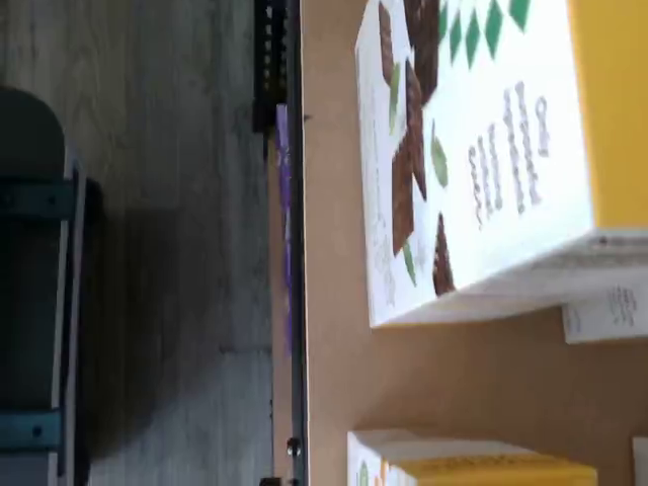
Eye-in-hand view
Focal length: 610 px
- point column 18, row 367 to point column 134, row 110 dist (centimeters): 54.5
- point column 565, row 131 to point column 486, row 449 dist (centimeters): 12.2
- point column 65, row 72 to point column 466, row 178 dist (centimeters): 105.9
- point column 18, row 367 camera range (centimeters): 62.9
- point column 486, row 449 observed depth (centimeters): 19.1
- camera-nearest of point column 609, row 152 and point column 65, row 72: point column 609, row 152
